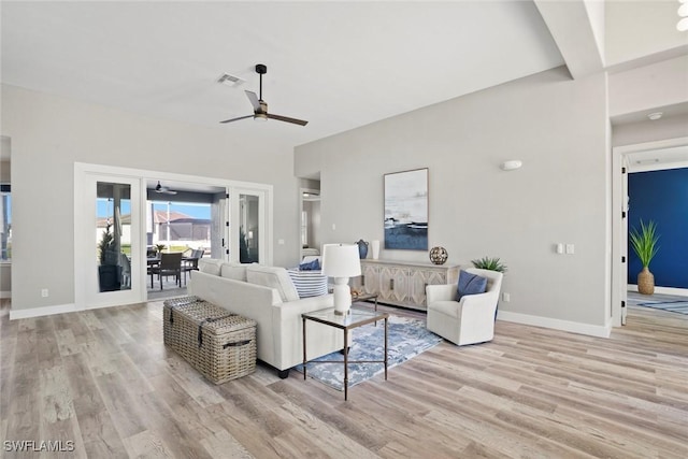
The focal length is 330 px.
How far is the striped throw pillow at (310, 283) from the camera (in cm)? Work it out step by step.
Edge pixels: (291, 280), (328, 281)
Actual size ≈ 35.4 cm
Apparent size = √((328 - 291)² + (281 - 280)²) = 37 px
Depth = focal length · actual size / apparent size = 330 · 35.4 / 37 = 315.7 cm
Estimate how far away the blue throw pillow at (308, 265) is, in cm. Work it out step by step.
Edge pixels: (299, 265), (320, 264)
Actual size ≈ 30.9 cm
Apparent size = √((320 - 299)² + (265 - 264)²) = 21 px
Depth = focal length · actual size / apparent size = 330 · 30.9 / 21 = 485.6 cm
